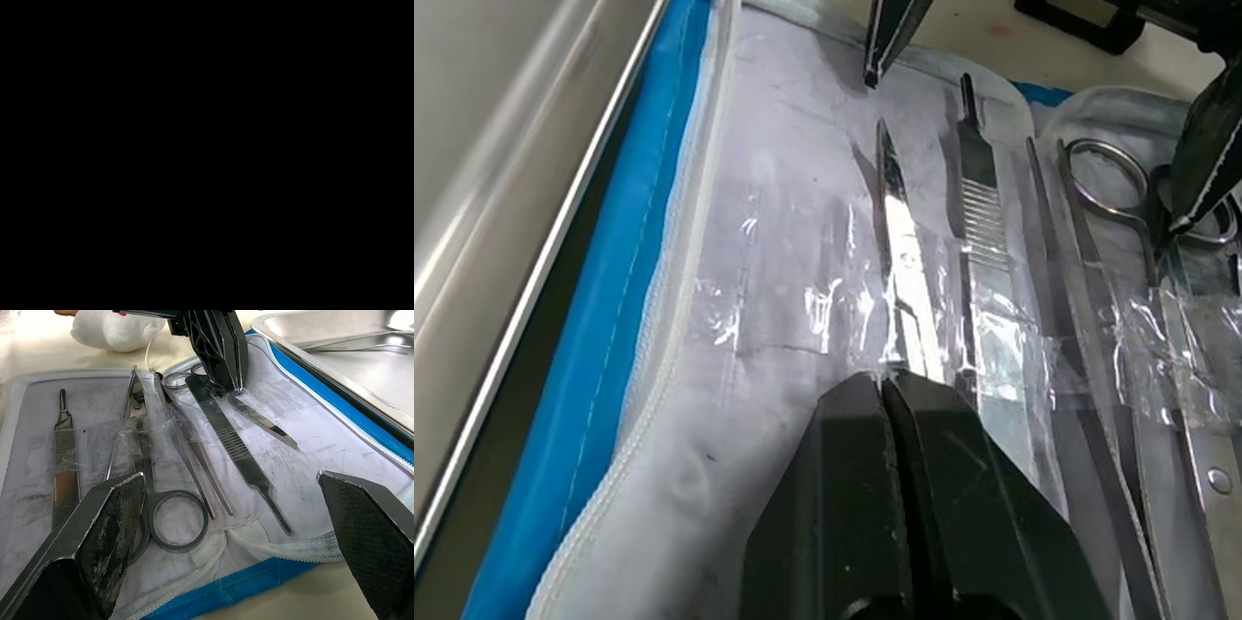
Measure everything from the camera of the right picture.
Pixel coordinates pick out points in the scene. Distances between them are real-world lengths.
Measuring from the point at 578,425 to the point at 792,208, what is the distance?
54 mm

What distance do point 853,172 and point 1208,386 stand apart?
7.6 centimetres

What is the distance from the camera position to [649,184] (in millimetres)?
110

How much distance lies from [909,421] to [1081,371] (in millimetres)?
53

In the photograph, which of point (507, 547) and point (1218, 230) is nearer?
point (507, 547)

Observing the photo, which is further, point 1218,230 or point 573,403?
point 1218,230

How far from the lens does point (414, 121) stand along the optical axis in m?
0.13

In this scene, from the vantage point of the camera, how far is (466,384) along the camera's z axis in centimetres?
8.2

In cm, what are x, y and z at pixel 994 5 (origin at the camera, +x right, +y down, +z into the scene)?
(5.1, -9.4, 20.7)

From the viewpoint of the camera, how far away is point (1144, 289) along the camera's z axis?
13.4 cm

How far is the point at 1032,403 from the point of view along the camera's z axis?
0.11 metres

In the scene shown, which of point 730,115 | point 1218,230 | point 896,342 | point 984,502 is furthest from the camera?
point 1218,230

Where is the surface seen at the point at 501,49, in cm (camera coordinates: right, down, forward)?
(-7.1, -5.7, 14.5)

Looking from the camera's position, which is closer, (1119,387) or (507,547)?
(507,547)

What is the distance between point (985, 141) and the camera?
0.498 feet

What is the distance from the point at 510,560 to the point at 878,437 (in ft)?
0.14

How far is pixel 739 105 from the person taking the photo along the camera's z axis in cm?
12.9

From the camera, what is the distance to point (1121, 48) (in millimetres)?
202

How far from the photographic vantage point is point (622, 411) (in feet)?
0.29

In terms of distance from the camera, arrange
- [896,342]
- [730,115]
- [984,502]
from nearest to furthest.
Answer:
1. [984,502]
2. [896,342]
3. [730,115]

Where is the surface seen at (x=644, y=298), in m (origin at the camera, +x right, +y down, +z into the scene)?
(-0.027, -0.002, 0.099)

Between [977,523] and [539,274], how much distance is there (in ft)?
0.22
